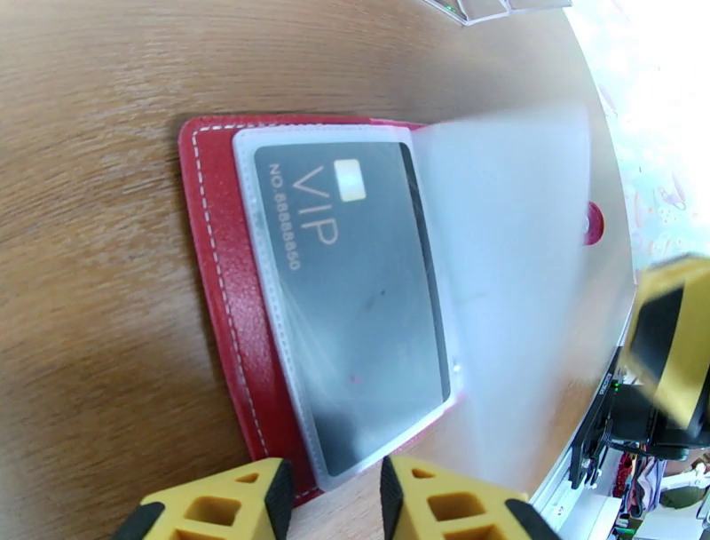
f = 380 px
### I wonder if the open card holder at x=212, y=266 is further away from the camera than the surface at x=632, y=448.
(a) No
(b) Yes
a

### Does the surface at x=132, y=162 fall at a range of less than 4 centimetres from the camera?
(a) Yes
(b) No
b

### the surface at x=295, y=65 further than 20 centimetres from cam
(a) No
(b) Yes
a

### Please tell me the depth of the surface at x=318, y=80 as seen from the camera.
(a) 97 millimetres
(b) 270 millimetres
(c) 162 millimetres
a

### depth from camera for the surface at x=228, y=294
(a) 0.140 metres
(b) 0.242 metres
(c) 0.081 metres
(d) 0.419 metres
c

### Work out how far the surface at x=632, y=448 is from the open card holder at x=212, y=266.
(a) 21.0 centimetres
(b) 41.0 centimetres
b

